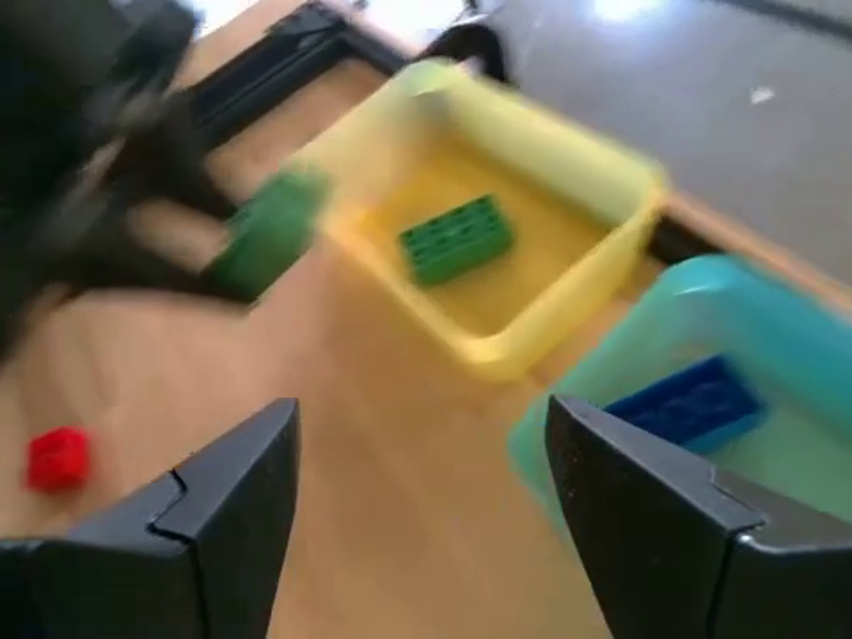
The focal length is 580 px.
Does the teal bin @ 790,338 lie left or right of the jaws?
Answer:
right
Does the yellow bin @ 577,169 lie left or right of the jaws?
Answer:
right
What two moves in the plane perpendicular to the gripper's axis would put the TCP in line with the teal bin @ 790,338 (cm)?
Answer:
16.2 cm right, then 3.5 cm down
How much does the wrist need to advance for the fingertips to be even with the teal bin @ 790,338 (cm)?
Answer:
12.5 cm
